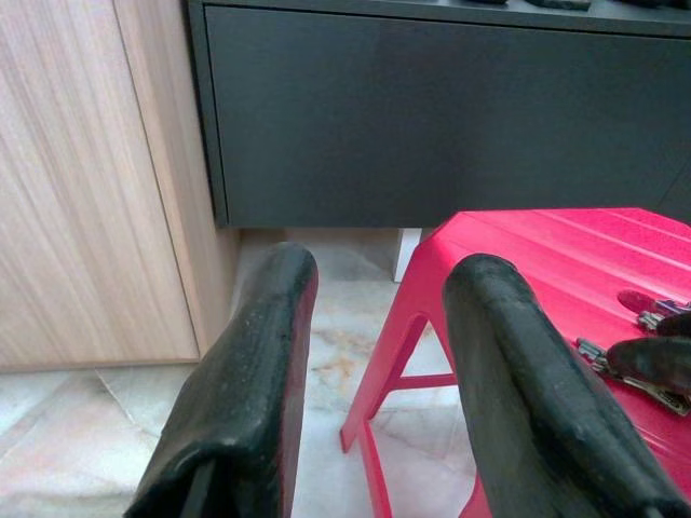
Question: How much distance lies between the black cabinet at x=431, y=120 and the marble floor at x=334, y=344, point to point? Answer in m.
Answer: Around 0.437 m

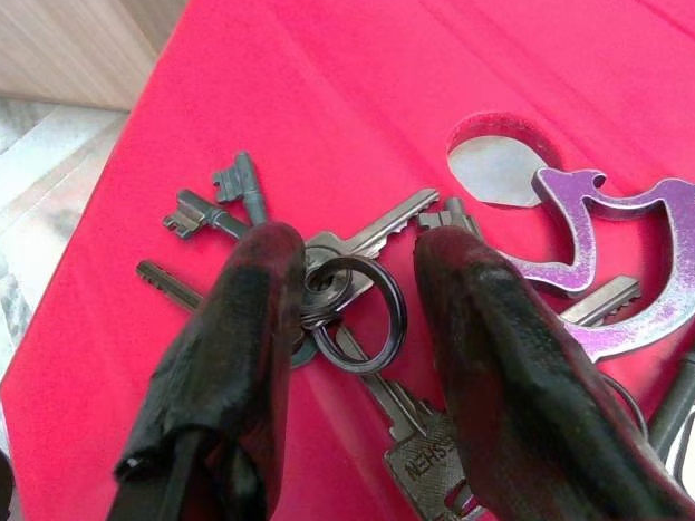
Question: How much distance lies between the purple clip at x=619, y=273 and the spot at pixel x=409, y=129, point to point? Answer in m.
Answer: Around 0.068 m

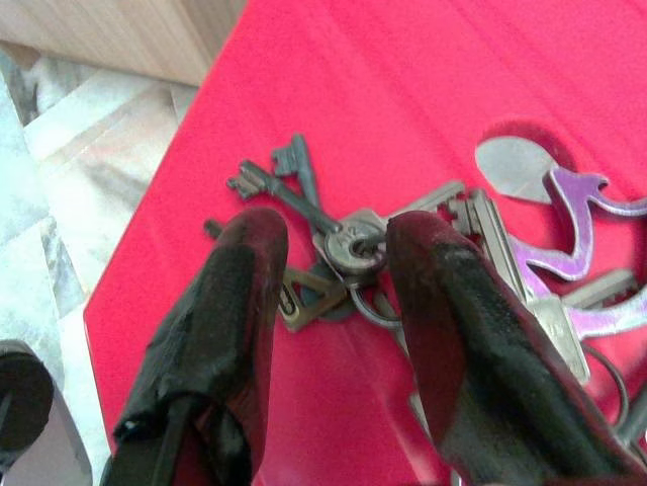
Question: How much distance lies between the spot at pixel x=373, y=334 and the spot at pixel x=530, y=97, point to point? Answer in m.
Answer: Around 0.095 m

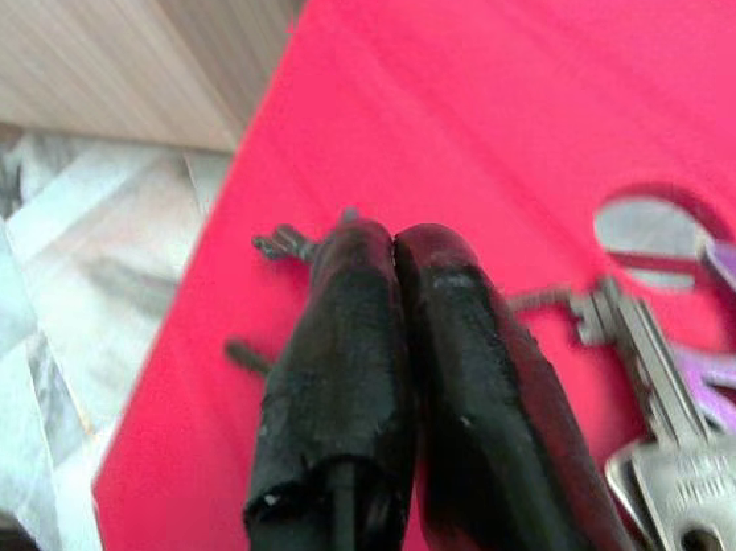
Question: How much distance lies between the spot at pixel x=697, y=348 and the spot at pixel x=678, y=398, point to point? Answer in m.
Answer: Around 0.020 m

